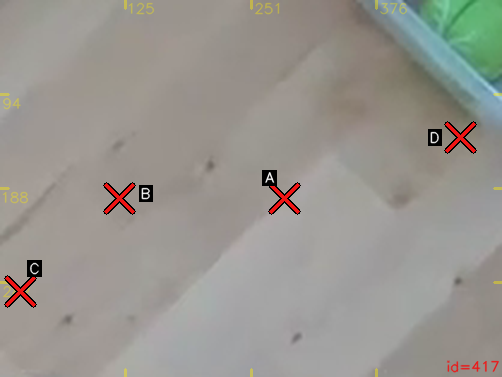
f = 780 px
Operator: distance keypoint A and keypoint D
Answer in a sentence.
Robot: Keypoint A and keypoint D are 94 mm apart.
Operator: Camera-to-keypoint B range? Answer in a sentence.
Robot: The depth of keypoint B is 413 mm.
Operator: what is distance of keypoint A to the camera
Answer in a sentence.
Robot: From the lens, keypoint A is about 412 mm away.
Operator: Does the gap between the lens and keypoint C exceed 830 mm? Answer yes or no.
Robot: no
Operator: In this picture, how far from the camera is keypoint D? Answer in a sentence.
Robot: Keypoint D sits 421 mm from the camera.
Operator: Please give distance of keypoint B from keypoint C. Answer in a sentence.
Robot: A string stretched from keypoint B to keypoint C would measure 72 mm.
